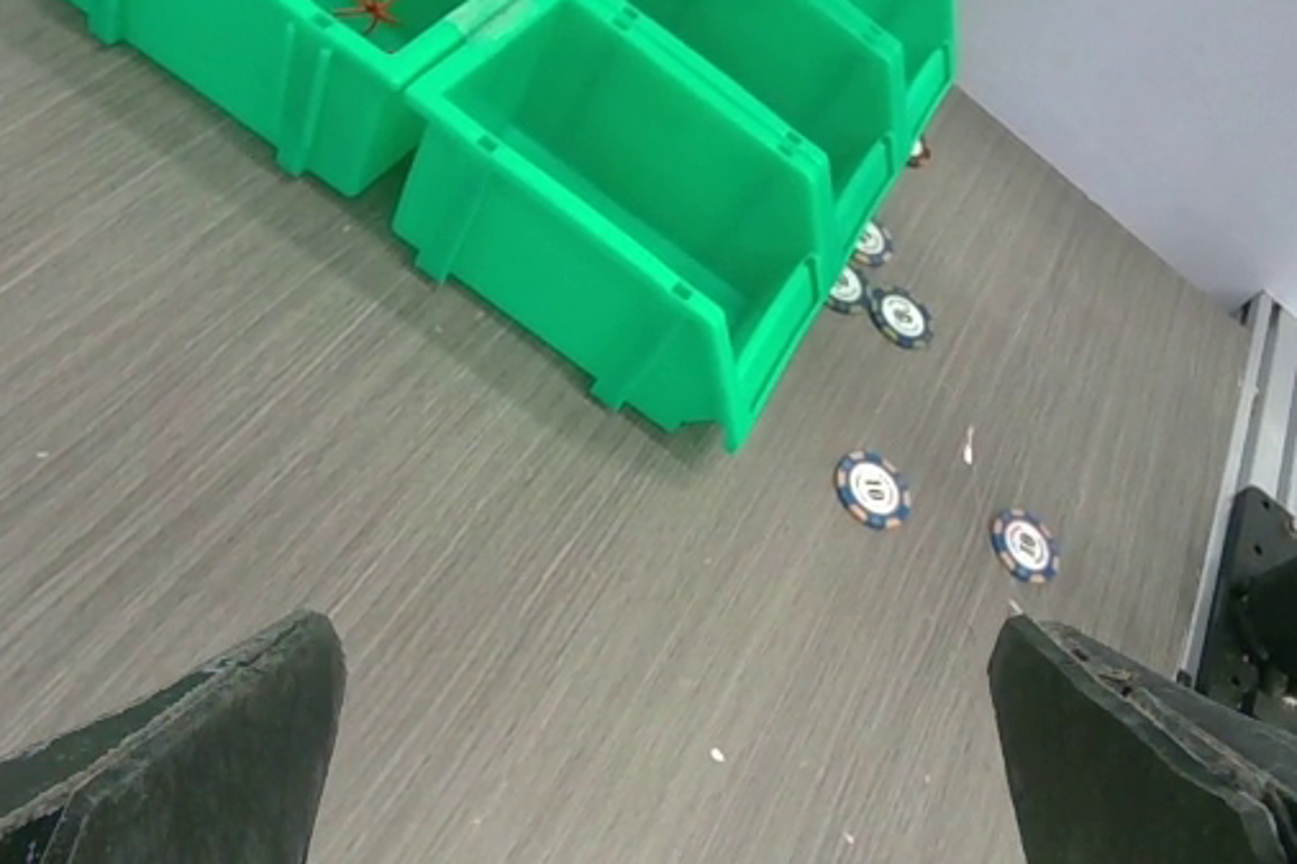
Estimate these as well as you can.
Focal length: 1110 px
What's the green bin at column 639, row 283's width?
~19 cm
